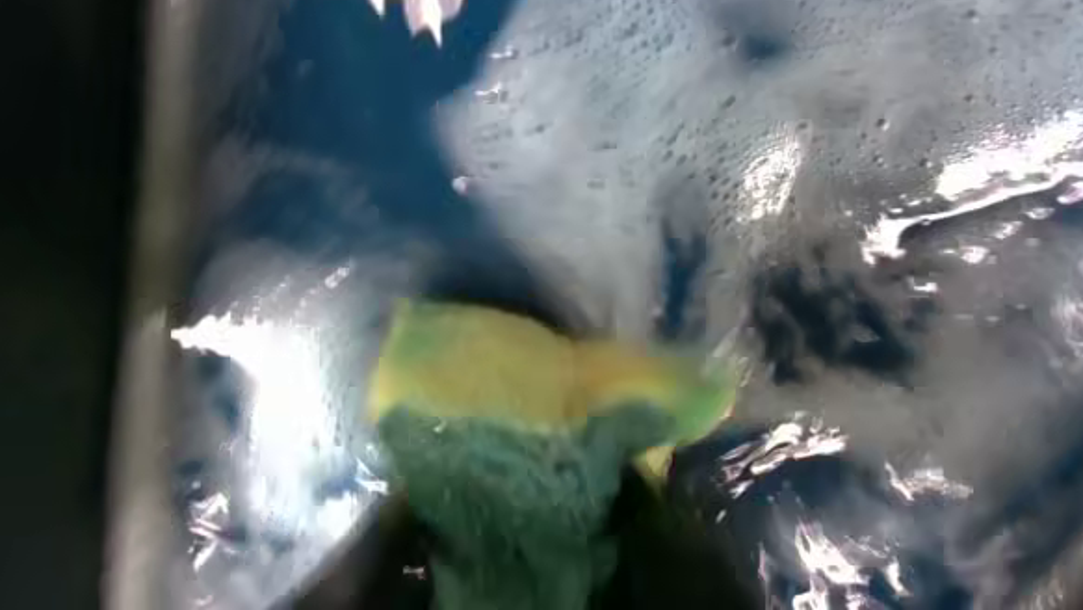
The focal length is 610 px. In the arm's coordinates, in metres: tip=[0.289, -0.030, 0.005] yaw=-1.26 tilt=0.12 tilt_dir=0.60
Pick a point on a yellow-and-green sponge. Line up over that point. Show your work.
Yellow-and-green sponge: at (528, 404)
Spot straight below the gripper: (522, 489)
Error right in the picture ≈ 0.002 m
Error up in the picture ≈ 0.022 m
Picture right, in the arm's axes = (cos(yaw), sin(yaw)) = (cos(-1.26), sin(-1.26)) = (0.306, -0.952)
Picture up, in the arm's axes = (-sin(yaw), cos(yaw)) = (0.952, 0.306)
Move = error right × picture right + error up × picture up = 0.002 × (0.306, -0.952) + 0.022 × (0.952, 0.306) = (0.022, 0.005) m
Target = tip + move = (0.289, -0.030) + (0.022, 0.005) = (0.311, -0.025) m
Distance to move = √(0.022² + 0.005²) = 0.023 m
Lined up before the move (within 0.02 m)? 0.023 ≥ 0.02, so no
